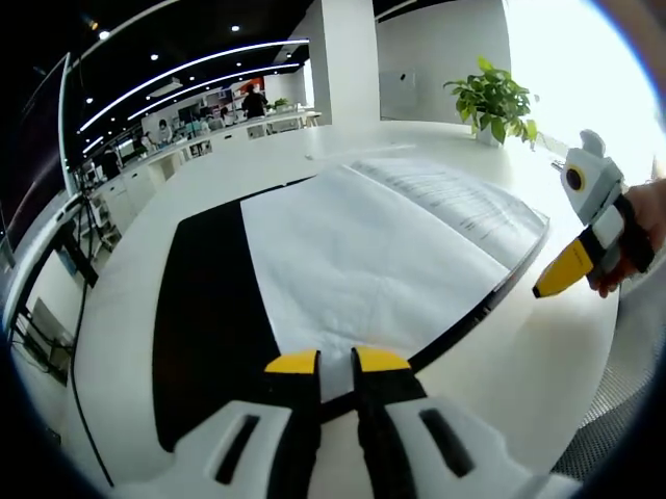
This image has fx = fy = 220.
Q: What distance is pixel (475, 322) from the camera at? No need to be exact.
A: ~13 cm
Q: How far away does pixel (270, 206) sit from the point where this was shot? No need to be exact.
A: ~28 cm
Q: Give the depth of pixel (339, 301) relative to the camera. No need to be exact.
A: ~15 cm
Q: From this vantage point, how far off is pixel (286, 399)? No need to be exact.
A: ~7 cm
